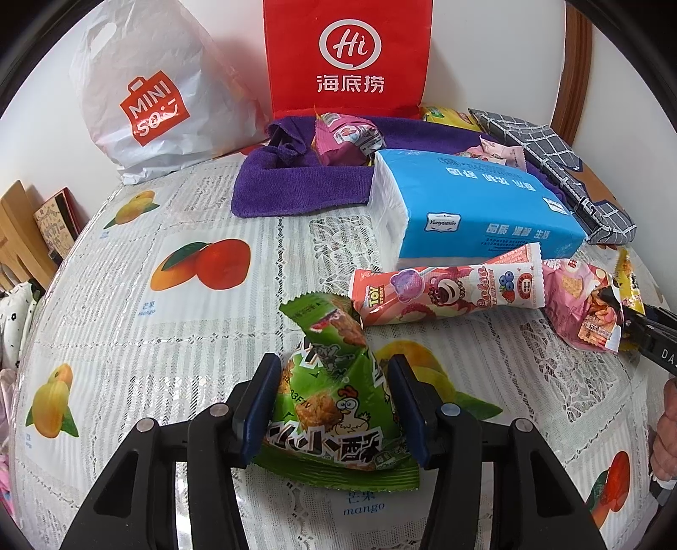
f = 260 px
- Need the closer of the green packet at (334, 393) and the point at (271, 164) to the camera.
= green packet at (334, 393)
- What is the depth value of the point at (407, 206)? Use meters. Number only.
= 0.118
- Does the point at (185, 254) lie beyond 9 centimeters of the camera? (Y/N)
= Y
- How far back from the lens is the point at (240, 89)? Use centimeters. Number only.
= 26.6
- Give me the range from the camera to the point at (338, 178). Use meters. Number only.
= 0.187
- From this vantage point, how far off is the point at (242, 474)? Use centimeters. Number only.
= 8.8
